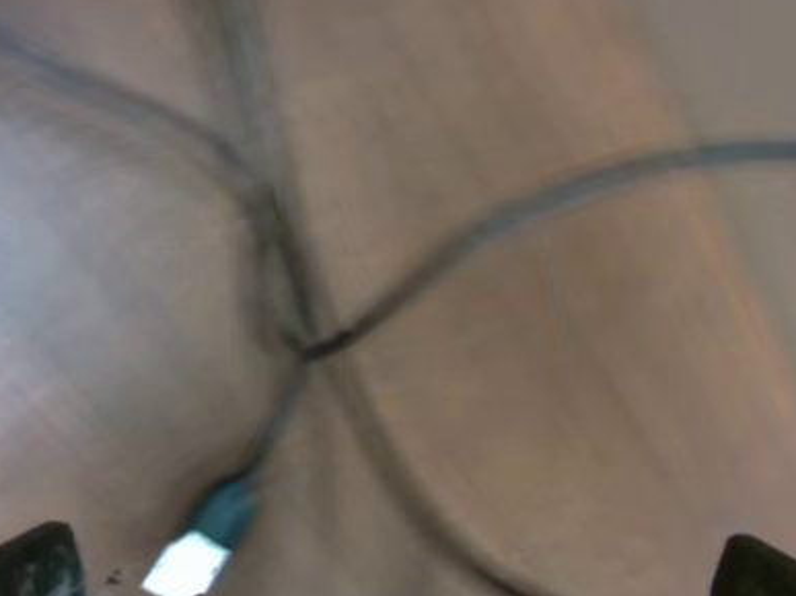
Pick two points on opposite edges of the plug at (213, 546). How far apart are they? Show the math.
Actual size: about 1.5 cm
Endpoints: (188, 527), (229, 558)
Size in pixels = sqrt((229 - 188)^2 + (558 - 527)^2) = 51 px
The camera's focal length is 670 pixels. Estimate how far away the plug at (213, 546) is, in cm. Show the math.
Depth = focal length * actual size / size in pixels = 670 * 1.5 / 51 = 19.7 cm
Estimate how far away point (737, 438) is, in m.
0.308
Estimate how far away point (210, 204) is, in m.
0.192
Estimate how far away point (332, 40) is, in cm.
21.7
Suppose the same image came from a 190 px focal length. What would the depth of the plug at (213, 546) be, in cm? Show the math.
Depth = focal length * actual size / size in pixels = 190 * 1.5 / 51 = 5.6 cm
